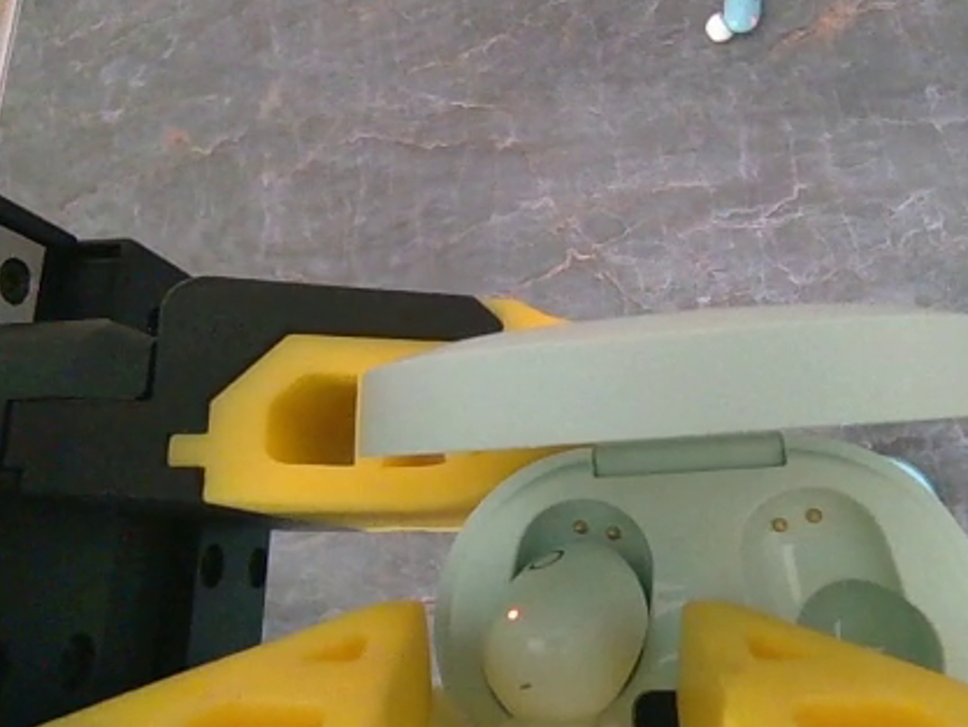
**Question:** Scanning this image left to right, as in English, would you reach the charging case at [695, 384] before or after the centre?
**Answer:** after

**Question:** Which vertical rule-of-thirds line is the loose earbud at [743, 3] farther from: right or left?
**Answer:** left

